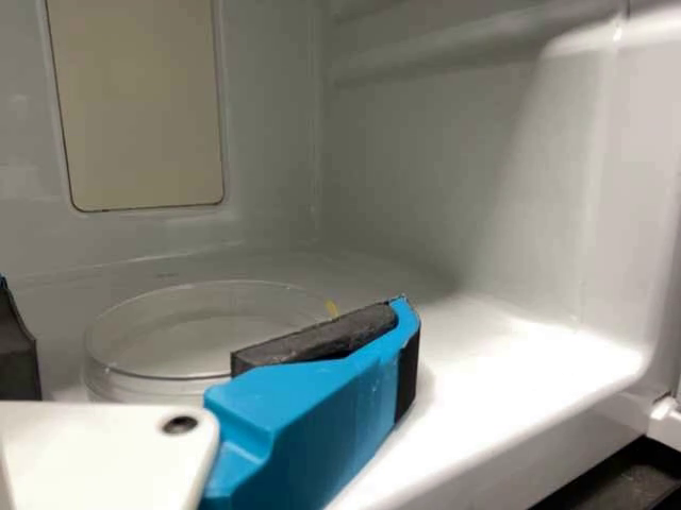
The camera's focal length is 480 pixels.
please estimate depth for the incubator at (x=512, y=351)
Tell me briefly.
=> 206 mm from the camera.
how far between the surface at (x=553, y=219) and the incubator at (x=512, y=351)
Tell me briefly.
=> roughly 64 mm
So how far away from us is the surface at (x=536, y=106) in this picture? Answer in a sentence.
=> I'd say 222 mm.
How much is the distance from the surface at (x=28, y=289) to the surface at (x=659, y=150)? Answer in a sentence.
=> I get 329 mm.
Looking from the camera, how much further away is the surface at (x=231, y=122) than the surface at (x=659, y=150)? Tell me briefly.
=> About 164 mm further away.
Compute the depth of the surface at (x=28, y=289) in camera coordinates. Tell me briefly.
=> About 287 mm.
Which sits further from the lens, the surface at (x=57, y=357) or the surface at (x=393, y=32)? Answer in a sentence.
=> The surface at (x=393, y=32) is deeper.
